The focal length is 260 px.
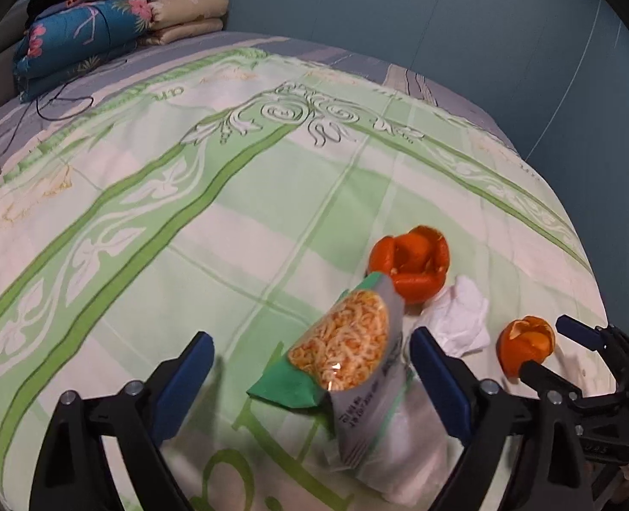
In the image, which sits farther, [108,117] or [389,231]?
[108,117]

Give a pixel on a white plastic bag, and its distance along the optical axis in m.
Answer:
(410, 450), 0.091 m

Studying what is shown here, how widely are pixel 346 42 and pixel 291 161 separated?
141.0 cm

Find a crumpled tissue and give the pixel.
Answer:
(461, 317)

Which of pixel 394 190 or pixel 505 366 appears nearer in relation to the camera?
pixel 505 366

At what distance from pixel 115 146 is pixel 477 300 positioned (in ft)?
1.228

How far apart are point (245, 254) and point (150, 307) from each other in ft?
0.235

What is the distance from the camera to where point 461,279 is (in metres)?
0.159

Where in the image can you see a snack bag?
[348, 356]

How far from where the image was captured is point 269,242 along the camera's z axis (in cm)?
18.2

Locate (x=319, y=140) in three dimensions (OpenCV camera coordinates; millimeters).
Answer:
(6, -130, 278)

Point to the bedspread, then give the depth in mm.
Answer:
(226, 236), 178 mm

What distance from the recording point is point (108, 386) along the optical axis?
97mm

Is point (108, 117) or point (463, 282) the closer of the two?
point (463, 282)

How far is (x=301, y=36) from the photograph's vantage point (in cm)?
114.3

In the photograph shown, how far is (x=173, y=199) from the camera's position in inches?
7.46

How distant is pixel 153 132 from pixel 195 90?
0.143 meters

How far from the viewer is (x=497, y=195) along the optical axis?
0.995 feet

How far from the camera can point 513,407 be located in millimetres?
52

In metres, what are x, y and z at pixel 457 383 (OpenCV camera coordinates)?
(0.048, 0.042, 0.071)

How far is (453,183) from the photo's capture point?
0.290 m
